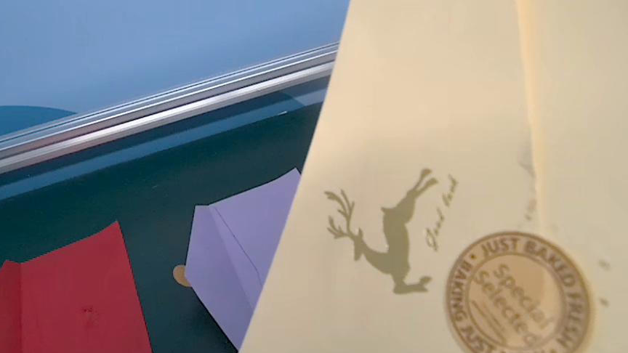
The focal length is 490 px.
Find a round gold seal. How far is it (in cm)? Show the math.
Position in the image: (516, 287)
Edges: (450, 325), (584, 280)
Apparent size = √((584 - 450)² + (325 - 280)²) = 141 px
Physical size ≈ 2.8 cm
Depth = focal length × physical size / apparent size = 490 × 2.8 / 141 = 9.7 cm
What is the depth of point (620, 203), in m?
0.10
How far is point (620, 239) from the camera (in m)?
0.10
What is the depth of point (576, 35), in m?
0.11
